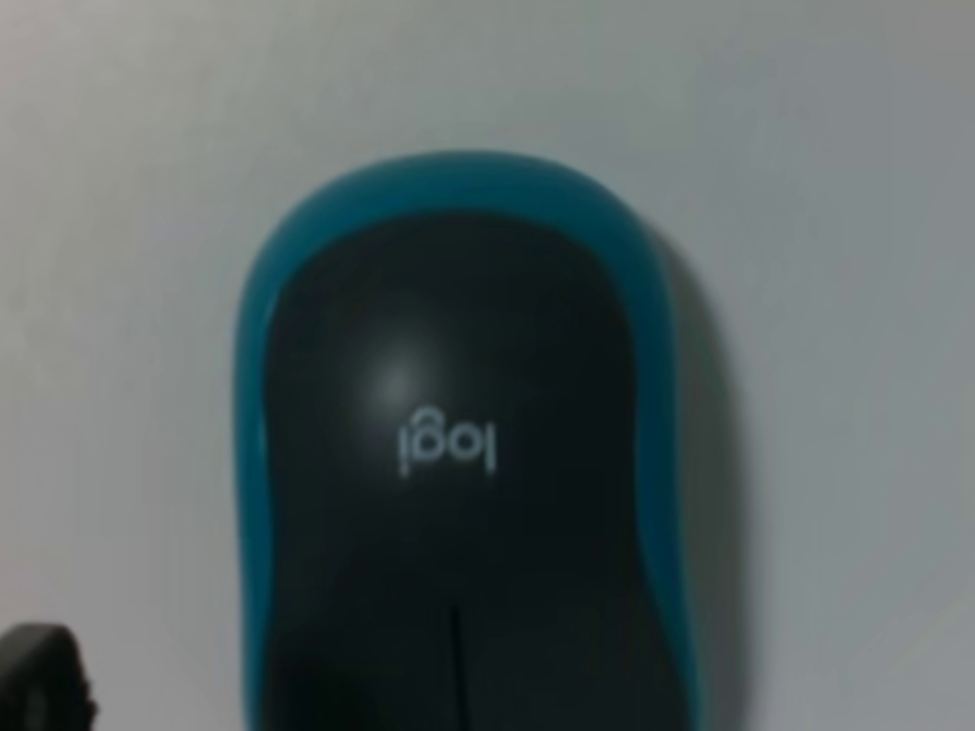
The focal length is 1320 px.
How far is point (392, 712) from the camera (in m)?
0.145
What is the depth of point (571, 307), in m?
0.145
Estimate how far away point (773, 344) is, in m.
0.182
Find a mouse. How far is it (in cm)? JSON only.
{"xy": [466, 514], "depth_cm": 14.1}
